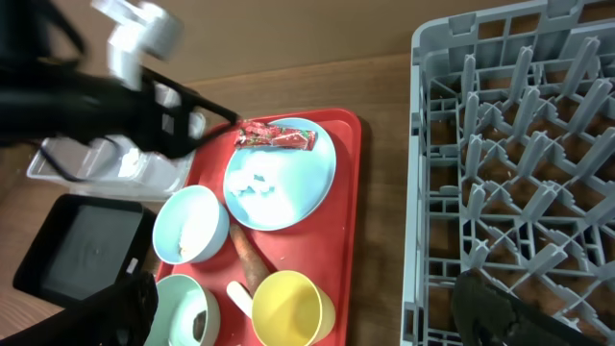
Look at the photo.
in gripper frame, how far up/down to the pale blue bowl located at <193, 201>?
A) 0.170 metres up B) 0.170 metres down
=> B
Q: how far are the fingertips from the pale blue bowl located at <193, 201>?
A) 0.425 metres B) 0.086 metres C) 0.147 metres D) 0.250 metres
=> A
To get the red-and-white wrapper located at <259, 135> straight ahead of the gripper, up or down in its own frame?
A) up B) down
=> B
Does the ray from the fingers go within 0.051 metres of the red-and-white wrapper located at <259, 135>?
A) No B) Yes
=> A
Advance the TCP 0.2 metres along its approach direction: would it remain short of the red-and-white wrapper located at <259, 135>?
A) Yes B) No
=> A
